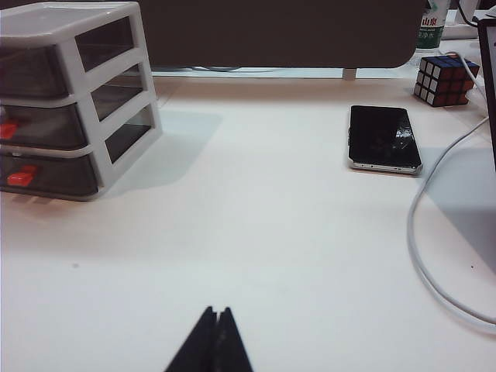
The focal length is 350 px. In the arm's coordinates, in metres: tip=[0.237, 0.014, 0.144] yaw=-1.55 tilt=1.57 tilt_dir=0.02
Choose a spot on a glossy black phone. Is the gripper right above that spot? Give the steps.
Glossy black phone: at (384, 138)
Spot straight below the gripper: below the image
Gap right in the image ~ 0.162 m
Gap up in the image ~ 0.338 m
Image right, in the arm's axes = (cos(yaw), sin(yaw)) = (cos(-1.55), sin(-1.55)) = (0.021, -1.000)
Image up, in the arm's axes = (-sin(yaw), cos(yaw)) = (1.000, 0.021)
Move = gap right * image right + gap up * image up = 0.162 * (0.021, -1.000) + 0.338 * (1.000, 0.021) = (0.341, -0.155) m
New position = tip + move = (0.237, 0.014) + (0.341, -0.155) = (0.578, -0.141) m
Distance to move = sqrt(0.341**2 + (-0.155)**2) = 0.375 m
Lined up (within 0.02 m)? 0.375 >= 0.02, so no
